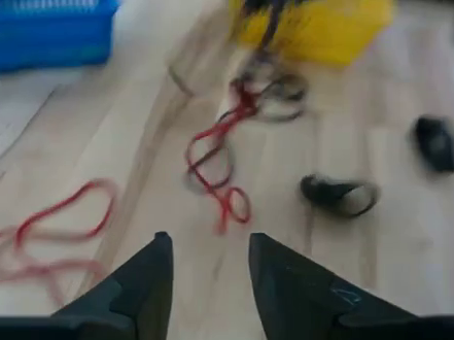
Q1. Am I, at my fingertips, closer than 60 centimeters to the blue basket at 8,35? Answer yes or no.
A1. Yes.

Q2. Question for the scene: gripper goes 14 centimeters ahead in its facing direction — is the yellow basket at 328,29 still beyond it? Answer yes or no.
A2. Yes.

Q3. My fingers vs the yellow basket at 328,29: how far apart, left to right, in centimetres? Tell me briefly.
A3. It's 12.5 centimeters to the right.

Q4. From the end effector's own viewpoint, up or down to point at the yellow basket at 328,29? Tell me briefly.
A4. Up from the camera's view.

